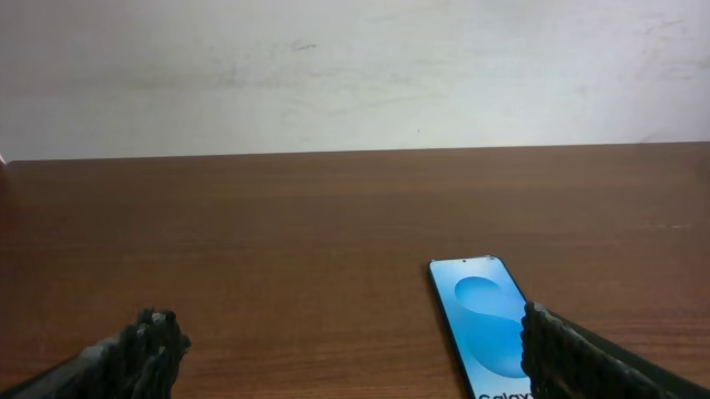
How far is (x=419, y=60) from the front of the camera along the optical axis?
563 mm

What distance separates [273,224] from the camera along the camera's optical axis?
44.4cm

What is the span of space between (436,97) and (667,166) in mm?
377

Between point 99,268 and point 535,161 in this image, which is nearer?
point 99,268

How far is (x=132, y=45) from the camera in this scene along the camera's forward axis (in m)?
0.541

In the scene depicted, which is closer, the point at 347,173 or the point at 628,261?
the point at 628,261

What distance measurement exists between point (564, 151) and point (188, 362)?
632mm

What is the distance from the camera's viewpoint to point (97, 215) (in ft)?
1.532

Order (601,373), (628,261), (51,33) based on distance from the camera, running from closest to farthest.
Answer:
(601,373) → (628,261) → (51,33)

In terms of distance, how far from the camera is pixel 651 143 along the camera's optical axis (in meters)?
0.642

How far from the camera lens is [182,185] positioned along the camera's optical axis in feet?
1.749

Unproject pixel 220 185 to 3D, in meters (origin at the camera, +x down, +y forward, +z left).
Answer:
(-0.020, 0.531, 0.198)

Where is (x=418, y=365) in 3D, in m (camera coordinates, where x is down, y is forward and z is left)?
(0.127, 0.277, -0.049)

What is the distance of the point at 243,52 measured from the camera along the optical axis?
551mm

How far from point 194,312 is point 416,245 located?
9.14 inches

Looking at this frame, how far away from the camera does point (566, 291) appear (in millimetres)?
339

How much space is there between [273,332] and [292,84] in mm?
402

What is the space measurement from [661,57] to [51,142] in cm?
101.4

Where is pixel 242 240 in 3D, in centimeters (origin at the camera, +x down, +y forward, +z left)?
(4.7, 41.8, 13.0)

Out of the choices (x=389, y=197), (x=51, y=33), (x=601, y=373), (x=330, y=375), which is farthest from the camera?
(x=51, y=33)

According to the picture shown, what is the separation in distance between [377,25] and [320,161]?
0.224 meters

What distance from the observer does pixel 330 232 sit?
0.428 metres

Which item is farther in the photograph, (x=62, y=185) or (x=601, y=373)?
(x=62, y=185)
